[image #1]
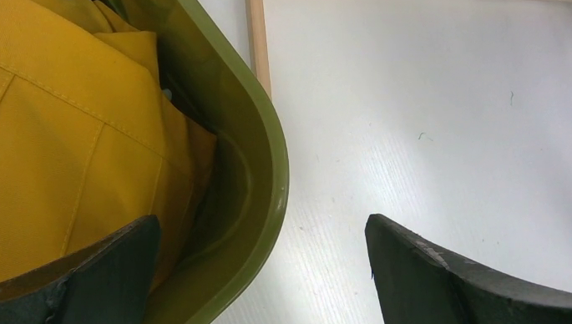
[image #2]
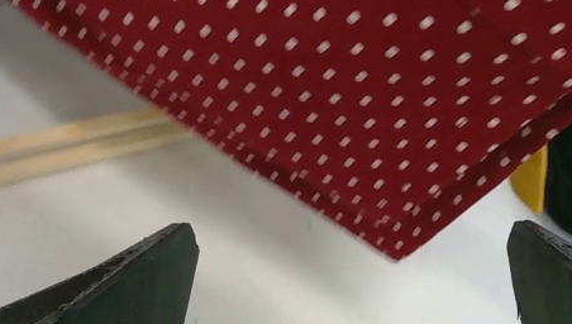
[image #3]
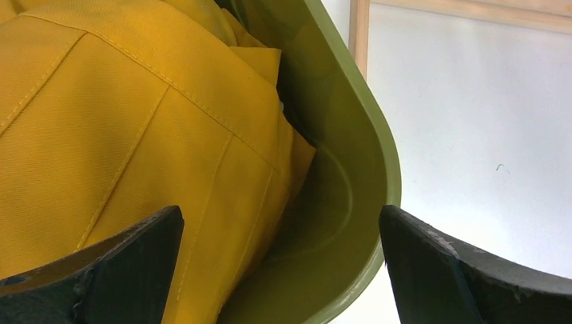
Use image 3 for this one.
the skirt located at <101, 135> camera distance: 14.8 cm
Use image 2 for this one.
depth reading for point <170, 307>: 13.4 cm
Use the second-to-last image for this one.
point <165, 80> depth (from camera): 26.1 cm
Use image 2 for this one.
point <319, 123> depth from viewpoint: 24.3 cm
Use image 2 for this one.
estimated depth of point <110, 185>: 48.5 cm
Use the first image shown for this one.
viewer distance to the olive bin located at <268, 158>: 17.6 cm
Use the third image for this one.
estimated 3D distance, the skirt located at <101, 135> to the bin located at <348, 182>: 14.3 cm
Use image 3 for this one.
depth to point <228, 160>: 18.9 cm
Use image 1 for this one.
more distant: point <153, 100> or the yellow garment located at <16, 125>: point <153, 100>
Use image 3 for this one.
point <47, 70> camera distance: 14.2 cm
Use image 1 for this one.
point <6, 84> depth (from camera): 15.1 cm
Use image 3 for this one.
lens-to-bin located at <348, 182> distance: 22.1 cm
